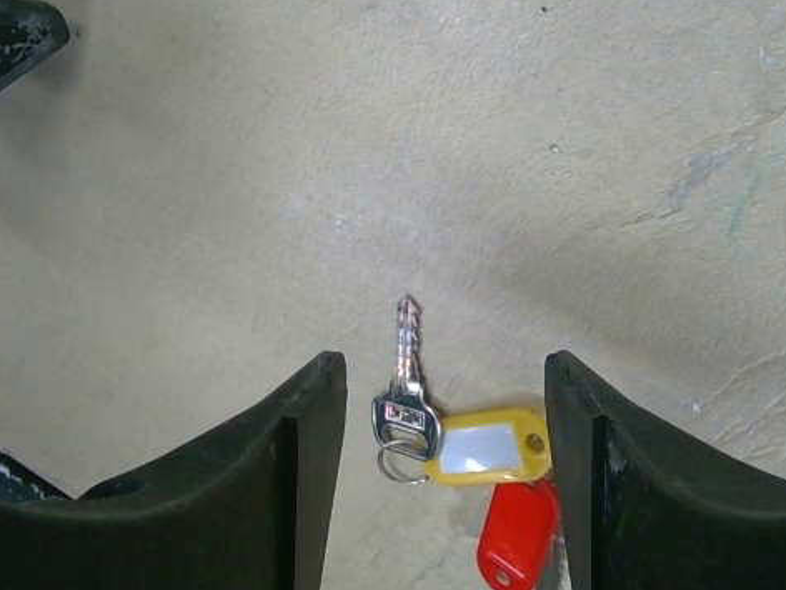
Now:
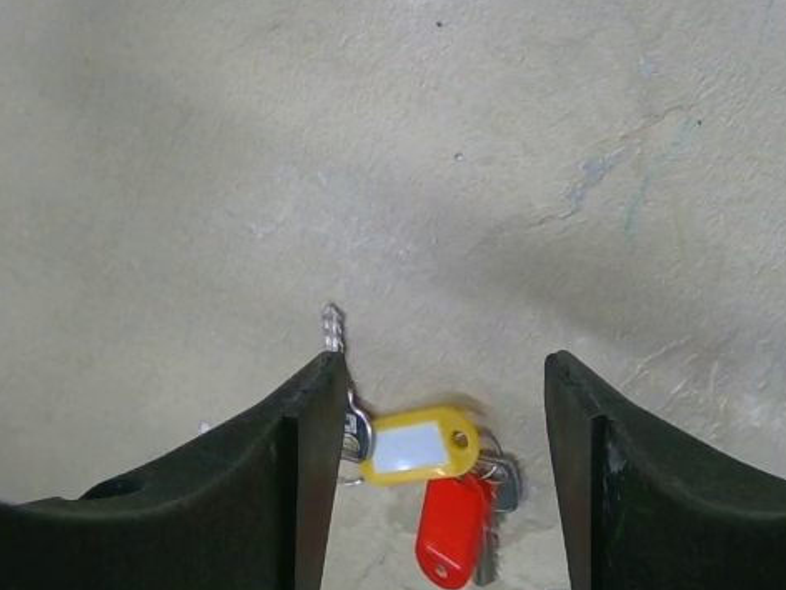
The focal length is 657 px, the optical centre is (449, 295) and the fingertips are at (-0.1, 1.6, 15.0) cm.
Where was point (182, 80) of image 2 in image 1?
[269, 60]
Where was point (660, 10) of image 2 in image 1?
out of view
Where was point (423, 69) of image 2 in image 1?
[523, 55]
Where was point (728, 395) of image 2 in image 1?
out of view
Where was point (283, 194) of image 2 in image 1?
[366, 180]
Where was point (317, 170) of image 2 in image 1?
[402, 157]
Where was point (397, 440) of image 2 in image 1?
[467, 440]
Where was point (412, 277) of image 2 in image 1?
[495, 272]
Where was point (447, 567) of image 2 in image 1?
[509, 575]
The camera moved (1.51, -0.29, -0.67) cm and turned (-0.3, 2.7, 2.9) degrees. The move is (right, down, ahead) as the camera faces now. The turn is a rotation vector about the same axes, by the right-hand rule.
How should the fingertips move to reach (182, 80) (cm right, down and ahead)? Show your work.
Same point in image 1: (269, 60)
Lens distortion: small
With the camera's turn undone = (269, 60) rotated by (0.3, -2.7, -2.9) degrees = (223, 63)
Disparity in x = 223 − 182 = 41 px
Pixels from centre = 223 − 449 = -226 px
Depth = (focal length × move right − pixels from centre × move ahead) / disparity = (657 × 1.51 − (-226) × (-0.67)) / 41 = (992.07 − 151.42) / 41 = 840.65 / 41 = 20.5 cm
Right of the camera = (x − centre x) × depth / focal length = (182 − 449) × 20.5 / 657 = -8.3 cm
Down from the camera = (y − centre y) × depth / focal length = (80 − 295) × 20.5 / 657 = -6.7 cm
Offset = (right, down, depth) − fingertips = (-8.3, -6.7, 20.5) − (-0.1, 1.6, 15.0) = (-8.2, -8.3, 5.5) cm
Would closing now pinch that exact spot? no
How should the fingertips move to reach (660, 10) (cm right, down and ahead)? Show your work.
Same point in image 1: out of view, so can't triangulate
Depth by eye ≈ 15.4 cm
Right of the camera = (x − centre x) × depth / focal length = (660 − 449) × 15.4 / 657 = 4.9 cm
Down from the camera = (y − centre y) × depth / focal length = (10 − 295) × 15.4 / 657 = -6.7 cm
Offset = (right, down, depth) − fingertips = (4.9, -6.7, 15.4) − (-0.1, 1.6, 15.0) = (5.0, -8.3, 0.4) cm
Would closing now pinch that exact spot? no
